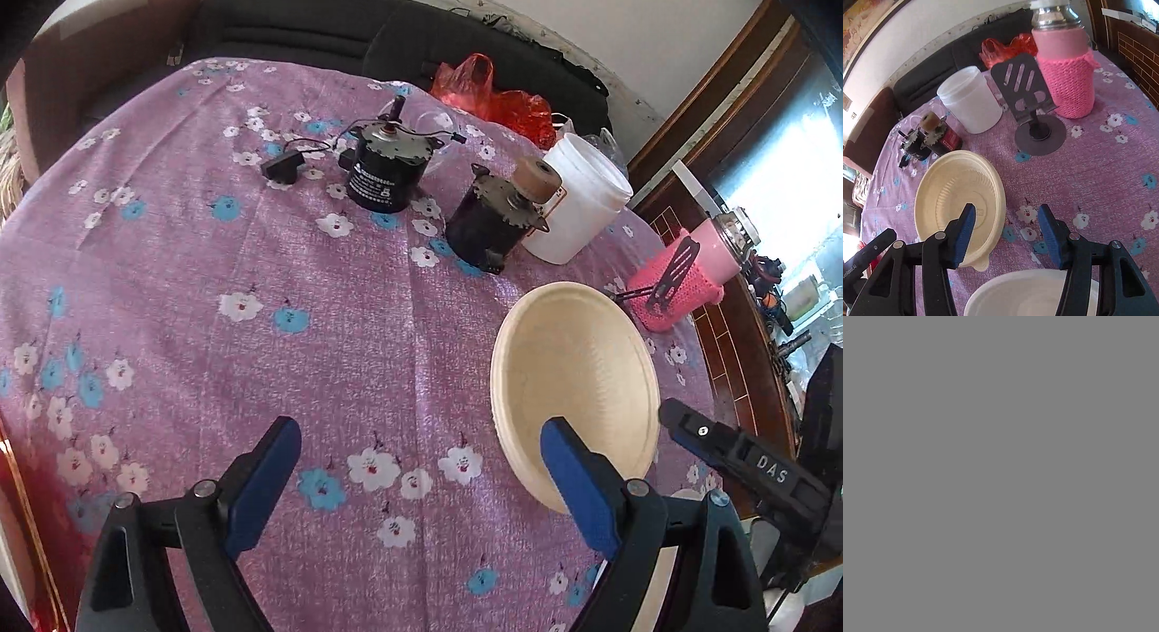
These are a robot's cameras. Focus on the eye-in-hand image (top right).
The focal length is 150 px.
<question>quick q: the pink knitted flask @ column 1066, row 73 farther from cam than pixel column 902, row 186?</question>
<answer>No.</answer>
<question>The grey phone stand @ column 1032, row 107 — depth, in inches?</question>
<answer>Somewhere near 7 in.</answer>
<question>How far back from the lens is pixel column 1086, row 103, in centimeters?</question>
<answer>The camera is 18 cm from pixel column 1086, row 103.</answer>
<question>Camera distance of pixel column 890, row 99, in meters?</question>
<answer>Its depth is about 1.29 m.</answer>
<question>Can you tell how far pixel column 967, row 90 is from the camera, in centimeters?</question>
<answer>It's roughly 21 cm from the lens.</answer>
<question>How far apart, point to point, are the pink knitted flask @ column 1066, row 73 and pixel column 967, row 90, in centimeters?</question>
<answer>Close to 14 cm.</answer>
